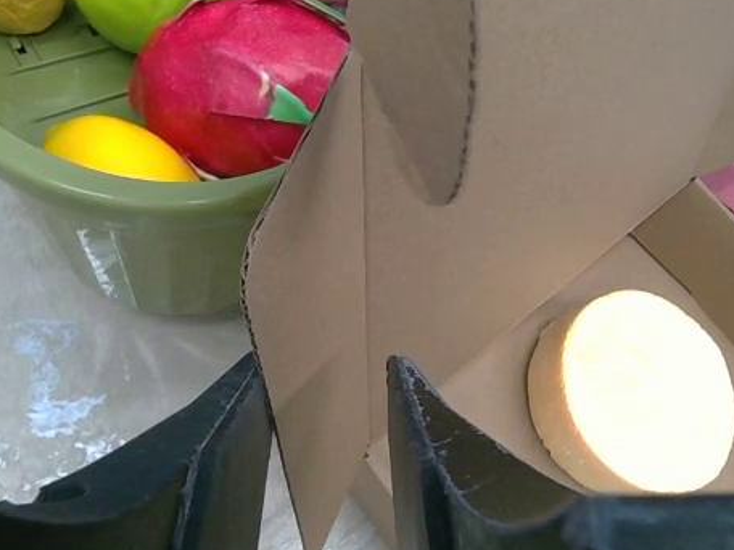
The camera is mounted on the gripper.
Can you see whether the point at (308, 362) or the point at (192, 391) is farther from the camera?

point at (192, 391)

Estimate how far from the lens the point at (195, 446) is. (Unit: cm) Leave out the unit.

8.9

i need the depth for the point at (567, 327)
(Unit: cm) Leave out the unit.

32.7

So how far away from us is the point at (350, 402) in this picture? (Unit: cm) Leave out the unit.

20.7

Depth estimate for the point at (169, 312), please. (Unit: cm) Leave out the unit.

28.8

What's the range from the camera to the point at (680, 131)? (Unit: cm) Leave out the unit.

28.9

